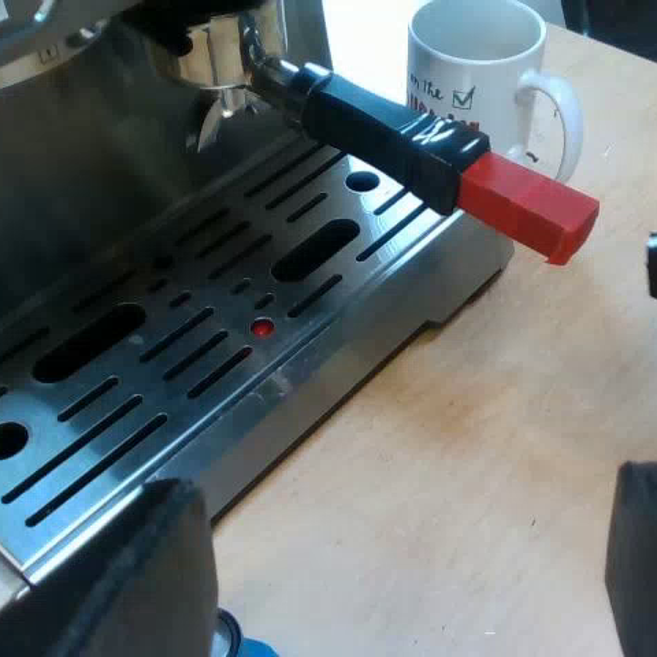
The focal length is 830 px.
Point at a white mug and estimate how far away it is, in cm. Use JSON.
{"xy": [461, 62], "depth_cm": 46.3}
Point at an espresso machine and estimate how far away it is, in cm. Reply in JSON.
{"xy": [178, 274], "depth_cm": 40.3}
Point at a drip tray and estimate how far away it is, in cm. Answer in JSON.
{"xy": [188, 362], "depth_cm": 37.0}
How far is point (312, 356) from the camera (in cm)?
37.4
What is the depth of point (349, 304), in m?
0.391
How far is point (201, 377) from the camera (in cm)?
36.1
